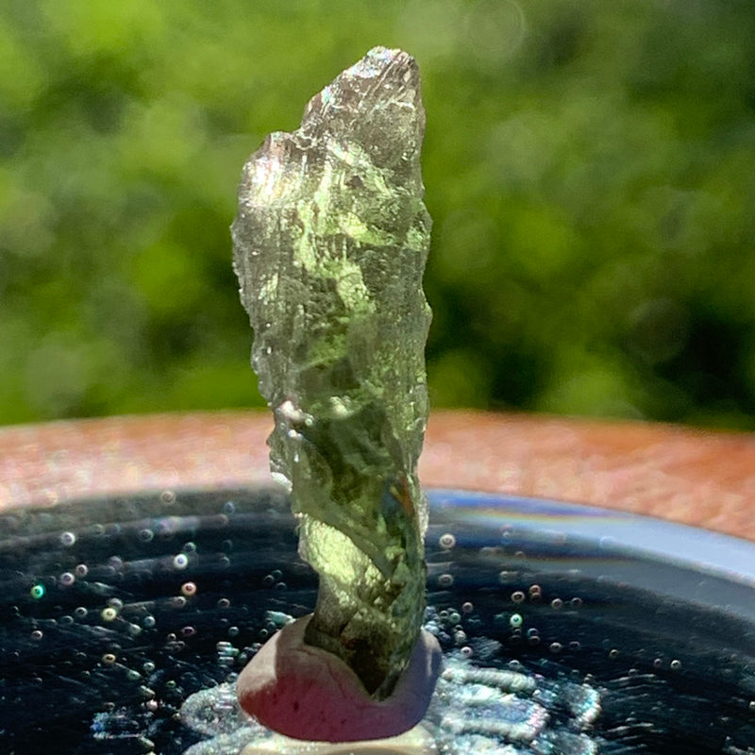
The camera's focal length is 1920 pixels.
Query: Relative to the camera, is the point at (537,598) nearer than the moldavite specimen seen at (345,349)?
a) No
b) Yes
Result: a
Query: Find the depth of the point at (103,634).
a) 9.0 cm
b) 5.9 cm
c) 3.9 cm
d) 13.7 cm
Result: a
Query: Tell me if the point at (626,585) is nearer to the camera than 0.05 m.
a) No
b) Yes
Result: a
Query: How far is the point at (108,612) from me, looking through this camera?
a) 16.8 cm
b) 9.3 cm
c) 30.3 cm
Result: b
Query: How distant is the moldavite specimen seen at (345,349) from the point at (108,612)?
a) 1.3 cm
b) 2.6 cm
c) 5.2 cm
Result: b
